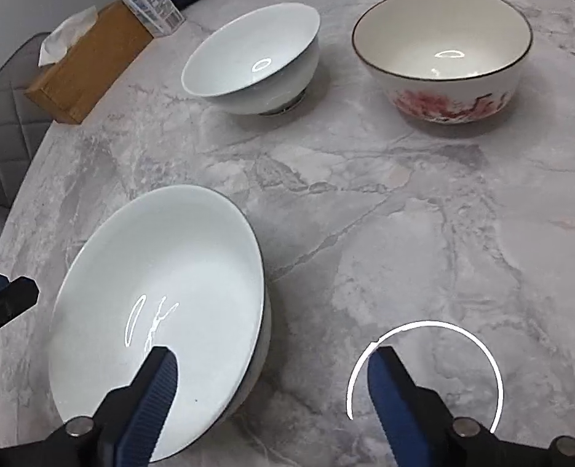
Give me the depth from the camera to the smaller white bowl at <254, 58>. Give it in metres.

0.311 m.

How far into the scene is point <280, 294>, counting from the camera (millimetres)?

220 mm.

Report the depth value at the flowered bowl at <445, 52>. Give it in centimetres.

25.0 cm.

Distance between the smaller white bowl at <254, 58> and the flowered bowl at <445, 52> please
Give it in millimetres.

163 mm.

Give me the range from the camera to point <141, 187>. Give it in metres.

0.334 m.

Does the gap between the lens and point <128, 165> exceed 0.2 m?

Yep.

